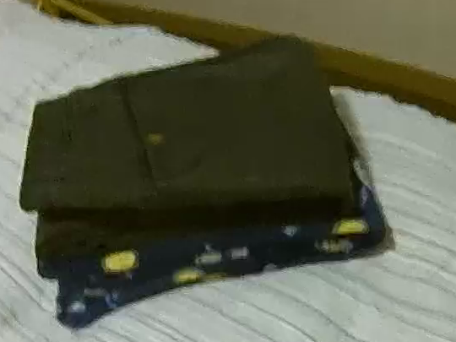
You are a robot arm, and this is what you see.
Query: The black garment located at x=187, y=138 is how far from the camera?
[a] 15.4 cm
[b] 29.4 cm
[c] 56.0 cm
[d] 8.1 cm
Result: [c] 56.0 cm
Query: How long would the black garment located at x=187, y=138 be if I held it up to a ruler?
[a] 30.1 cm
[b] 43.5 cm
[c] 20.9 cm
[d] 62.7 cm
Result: [a] 30.1 cm
